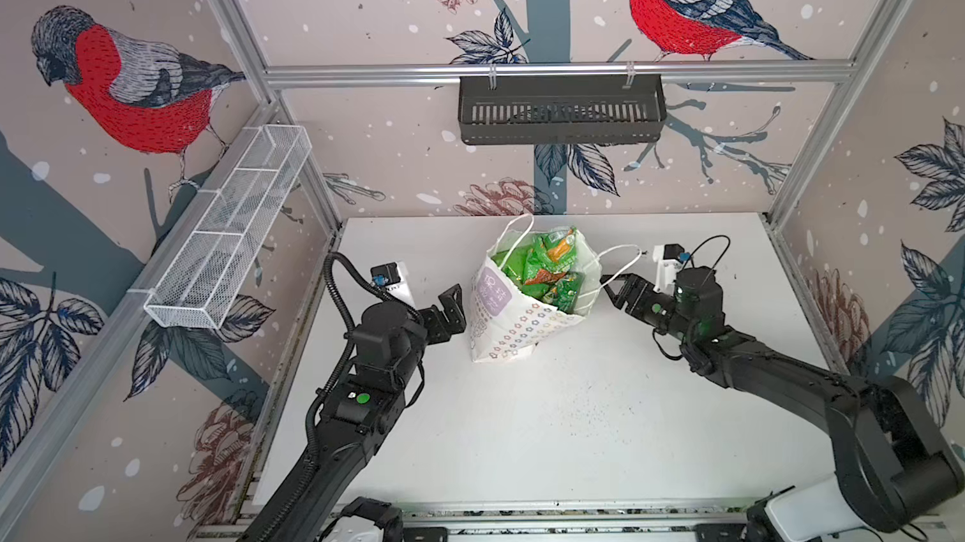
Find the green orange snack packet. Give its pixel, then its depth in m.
(555, 254), 0.883 m
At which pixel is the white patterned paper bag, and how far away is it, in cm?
(528, 284), 87.5 cm
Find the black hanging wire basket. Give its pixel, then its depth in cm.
(524, 110), 107.6 cm
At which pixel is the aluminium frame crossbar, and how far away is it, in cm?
(281, 74), 93.5 cm
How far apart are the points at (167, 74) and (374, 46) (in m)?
0.348
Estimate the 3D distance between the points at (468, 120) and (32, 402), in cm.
75.1
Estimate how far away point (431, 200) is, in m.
1.221
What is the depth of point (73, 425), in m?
0.530
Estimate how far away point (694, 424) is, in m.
0.885
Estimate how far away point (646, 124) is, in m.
0.942
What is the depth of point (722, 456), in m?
0.850
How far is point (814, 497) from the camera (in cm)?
55.7
